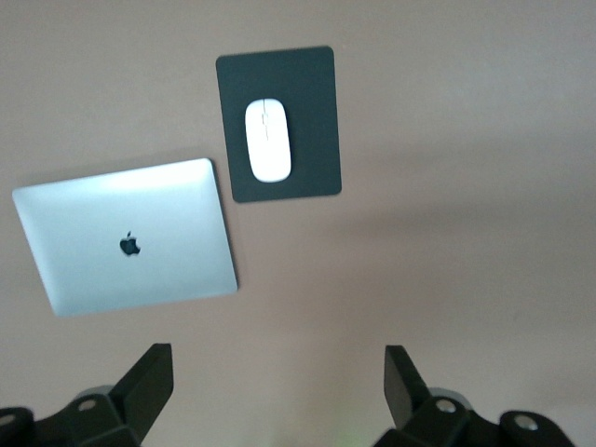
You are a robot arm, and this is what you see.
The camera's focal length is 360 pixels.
(1) Please report the distance between the lens and the white mouse at (267, 140). [millimetres]
Solution: 506 mm.
(2) Looking at the white mouse at (267, 140), how wide is it in millimetres?
Solution: 57 mm.
(3) Judging by the image, how wide do you think the silver laptop at (133, 237) is in millimetres?
Solution: 212 mm.
(4) Size comparison between the silver laptop at (133, 237) and the white mouse at (267, 140), please. Which is bigger?
Solution: The silver laptop.
(5) How far away from the viewer does the silver laptop at (133, 237) sit in millimetres?
Solution: 551 mm.
